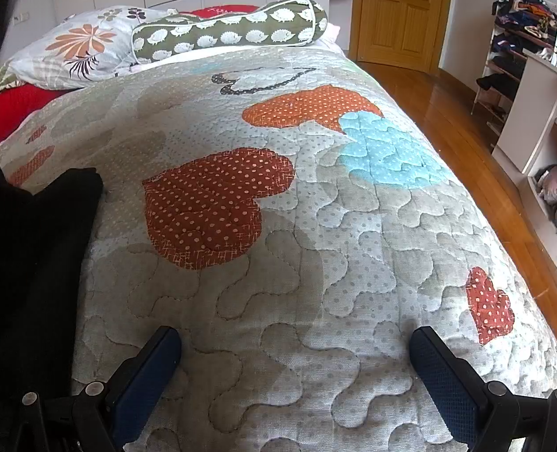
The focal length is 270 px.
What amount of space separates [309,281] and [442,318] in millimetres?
63

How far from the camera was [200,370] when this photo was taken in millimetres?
89

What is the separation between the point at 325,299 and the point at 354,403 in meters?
0.044

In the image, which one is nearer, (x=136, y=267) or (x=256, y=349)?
(x=256, y=349)

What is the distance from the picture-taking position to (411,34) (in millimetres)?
1965

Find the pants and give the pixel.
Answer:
[10, 276]

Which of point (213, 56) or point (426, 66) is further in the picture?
point (426, 66)

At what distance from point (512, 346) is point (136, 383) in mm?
160

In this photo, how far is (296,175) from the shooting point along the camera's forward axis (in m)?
0.158

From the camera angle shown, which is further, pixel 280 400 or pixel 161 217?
pixel 161 217

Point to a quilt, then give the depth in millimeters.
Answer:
[289, 293], 110 millimeters

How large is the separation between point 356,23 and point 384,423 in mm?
2780

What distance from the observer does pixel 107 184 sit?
0.171 m

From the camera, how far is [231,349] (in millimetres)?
94

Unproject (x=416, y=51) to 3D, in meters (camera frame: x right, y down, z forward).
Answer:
(1.345, -1.819, 2.089)

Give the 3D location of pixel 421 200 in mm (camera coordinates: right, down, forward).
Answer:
(85, -17, 148)

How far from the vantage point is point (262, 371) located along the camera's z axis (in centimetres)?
8.9

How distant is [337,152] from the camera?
17.2 cm

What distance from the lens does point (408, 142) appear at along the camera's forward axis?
0.618 feet
